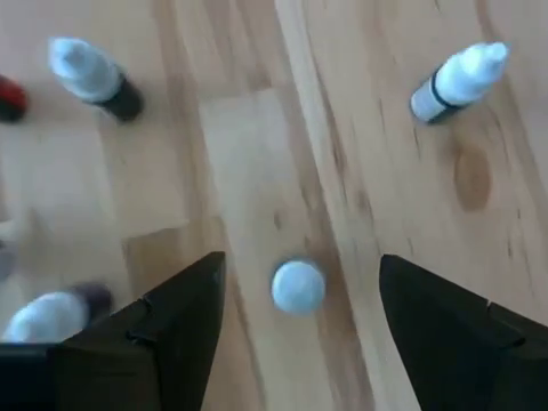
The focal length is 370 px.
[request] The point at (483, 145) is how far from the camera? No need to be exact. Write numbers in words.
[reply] sixteen centimetres
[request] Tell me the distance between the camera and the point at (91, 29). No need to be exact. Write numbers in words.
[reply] sixteen centimetres
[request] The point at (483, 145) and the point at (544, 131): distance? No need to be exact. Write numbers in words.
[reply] three centimetres
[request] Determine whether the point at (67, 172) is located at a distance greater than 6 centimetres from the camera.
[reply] yep
